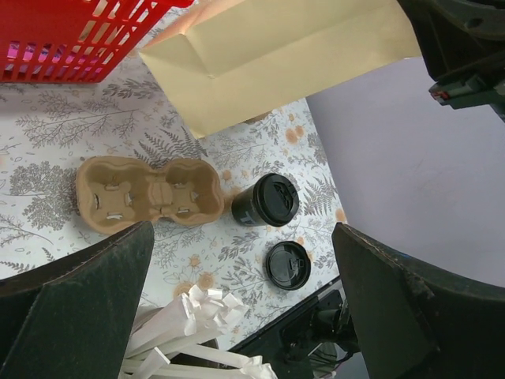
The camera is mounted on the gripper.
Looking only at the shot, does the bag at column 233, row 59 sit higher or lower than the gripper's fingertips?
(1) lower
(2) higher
(2)

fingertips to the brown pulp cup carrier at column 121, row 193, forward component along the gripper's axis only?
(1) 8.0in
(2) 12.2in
(1)

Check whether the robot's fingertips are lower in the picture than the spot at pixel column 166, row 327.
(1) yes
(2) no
(2)

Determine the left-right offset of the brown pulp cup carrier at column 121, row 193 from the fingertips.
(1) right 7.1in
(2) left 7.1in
(2)

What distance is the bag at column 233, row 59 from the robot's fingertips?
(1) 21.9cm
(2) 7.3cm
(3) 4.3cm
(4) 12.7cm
(1)

